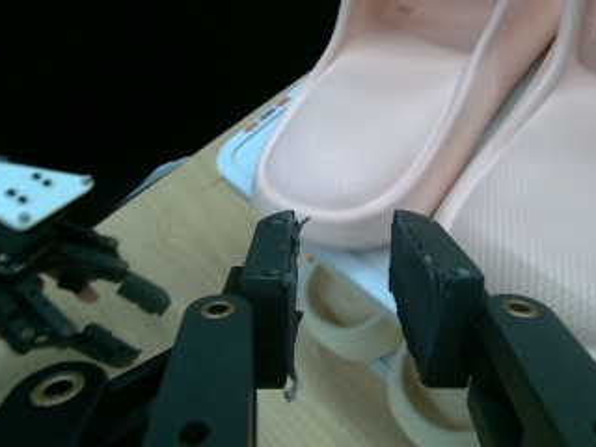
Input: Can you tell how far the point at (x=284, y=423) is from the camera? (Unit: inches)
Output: 12.1 in.
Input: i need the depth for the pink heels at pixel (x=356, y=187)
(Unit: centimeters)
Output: 18.9 cm.
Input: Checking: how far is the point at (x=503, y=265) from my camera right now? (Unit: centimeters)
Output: 15.5 cm.
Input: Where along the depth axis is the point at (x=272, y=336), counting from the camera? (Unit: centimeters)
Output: 8.0 cm.
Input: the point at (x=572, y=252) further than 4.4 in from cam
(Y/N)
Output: Y.
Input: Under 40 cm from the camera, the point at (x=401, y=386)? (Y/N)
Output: Y.
